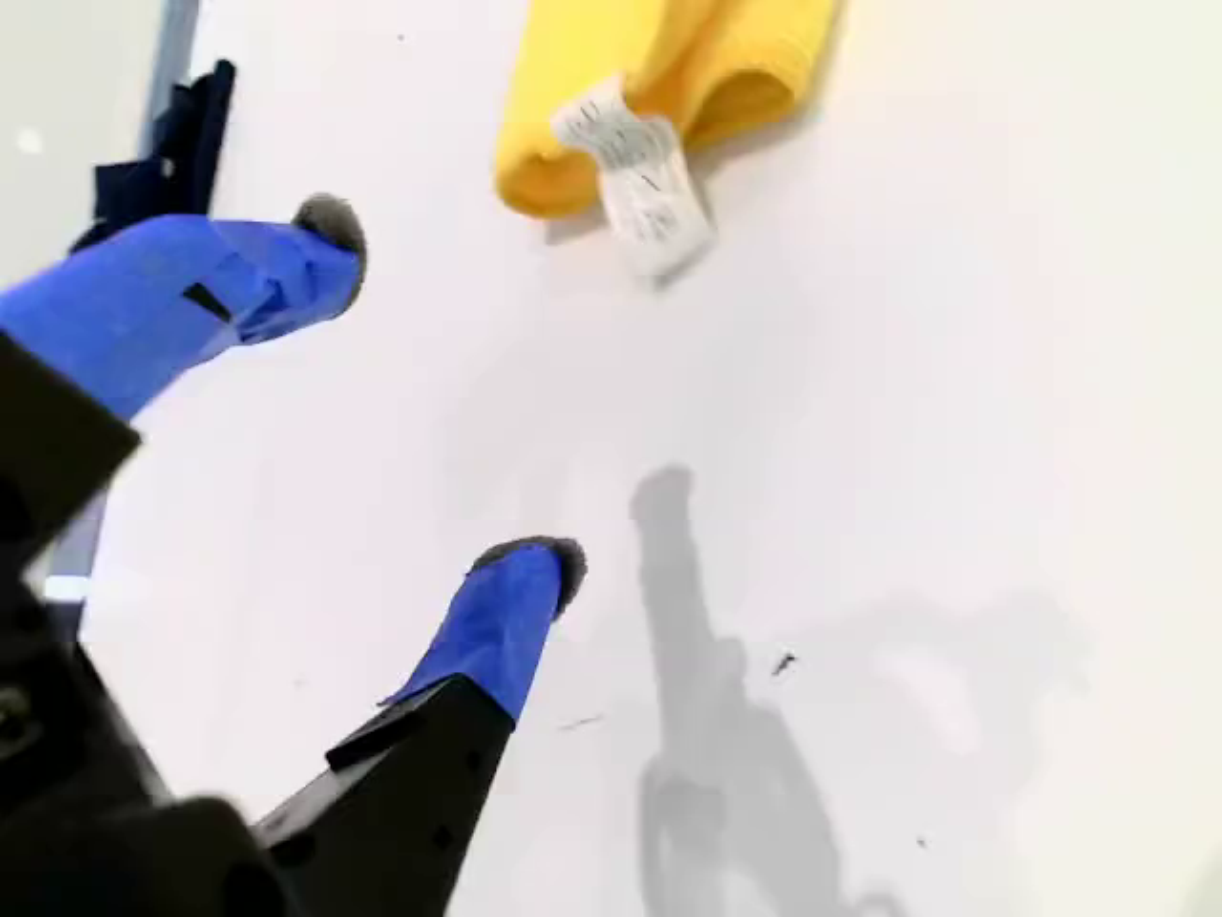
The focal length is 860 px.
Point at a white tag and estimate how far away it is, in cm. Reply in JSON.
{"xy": [652, 205], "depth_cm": 20.8}
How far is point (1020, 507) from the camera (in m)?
0.146
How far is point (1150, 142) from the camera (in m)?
0.140
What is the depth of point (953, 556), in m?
0.154
